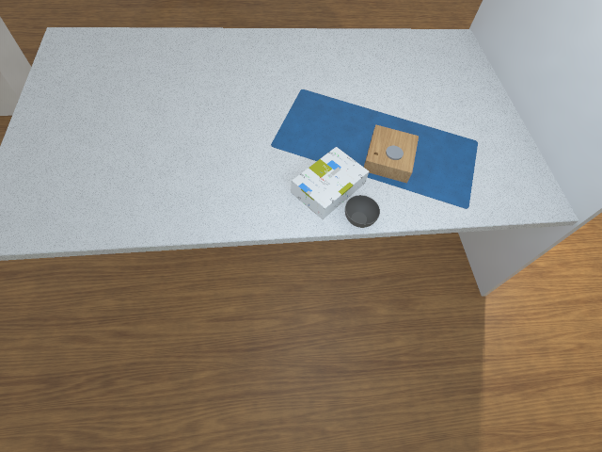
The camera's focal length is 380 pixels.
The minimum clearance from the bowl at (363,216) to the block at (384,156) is 13.0 cm.
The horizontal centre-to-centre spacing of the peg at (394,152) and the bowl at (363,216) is 24.1 cm.
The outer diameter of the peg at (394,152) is 5.3 cm.
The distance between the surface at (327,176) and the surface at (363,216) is 15.4 cm.
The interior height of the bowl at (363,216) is 4.8 cm.
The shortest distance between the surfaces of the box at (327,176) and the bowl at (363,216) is 2.1 cm.
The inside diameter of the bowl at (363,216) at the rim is 9.5 cm.
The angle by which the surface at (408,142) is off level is 0 deg.
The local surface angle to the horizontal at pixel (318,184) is 0 deg.
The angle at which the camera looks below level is 59 deg.
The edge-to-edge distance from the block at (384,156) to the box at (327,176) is 3.3 cm.
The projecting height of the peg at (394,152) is 0.7 cm.
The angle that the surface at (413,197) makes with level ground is 1 deg.
